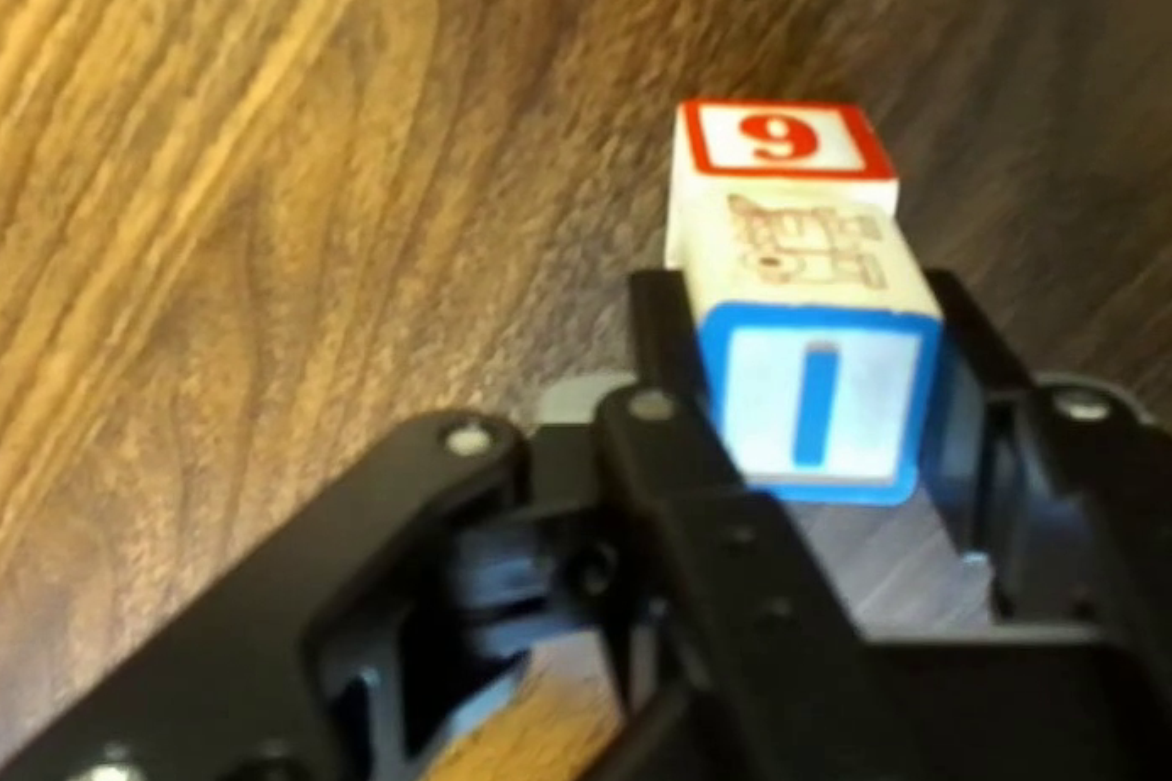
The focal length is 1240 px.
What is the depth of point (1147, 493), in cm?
10.6
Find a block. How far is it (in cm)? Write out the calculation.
Location: (820, 329)
Edge pixels: (700, 340), (940, 340)
Span in pixels = 940 - 700 = 240 px
Physical span ≈ 2.9 cm
Depth = focal length * physical span / span in pixels = 1240 * 2.9 / 240 = 15.0 cm
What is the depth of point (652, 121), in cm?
20.4
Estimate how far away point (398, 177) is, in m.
0.209
